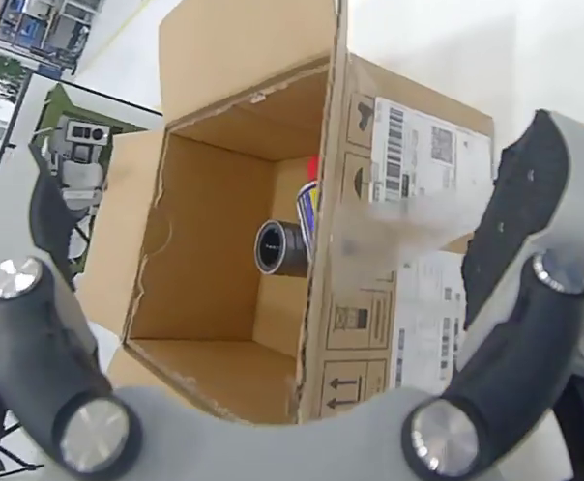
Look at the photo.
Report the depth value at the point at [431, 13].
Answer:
17 in
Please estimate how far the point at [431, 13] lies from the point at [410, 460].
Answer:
18 in
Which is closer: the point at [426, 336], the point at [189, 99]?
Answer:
the point at [426, 336]
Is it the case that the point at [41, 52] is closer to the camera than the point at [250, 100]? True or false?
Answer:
false
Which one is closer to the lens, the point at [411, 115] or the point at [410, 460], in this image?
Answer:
the point at [410, 460]
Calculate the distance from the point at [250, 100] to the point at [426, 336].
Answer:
8 in
